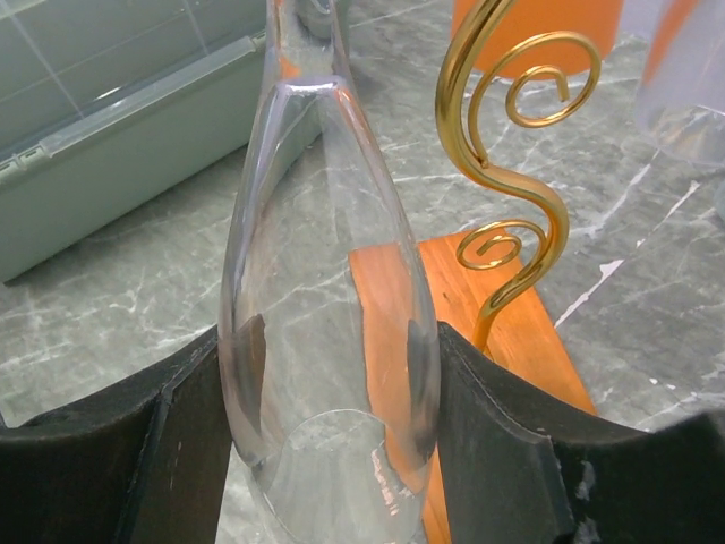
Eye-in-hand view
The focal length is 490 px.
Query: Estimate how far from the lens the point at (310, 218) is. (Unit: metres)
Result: 0.103
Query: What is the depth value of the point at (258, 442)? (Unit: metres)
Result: 0.118
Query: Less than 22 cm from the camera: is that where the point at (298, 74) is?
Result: Yes
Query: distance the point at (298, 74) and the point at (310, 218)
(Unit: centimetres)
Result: 2.9
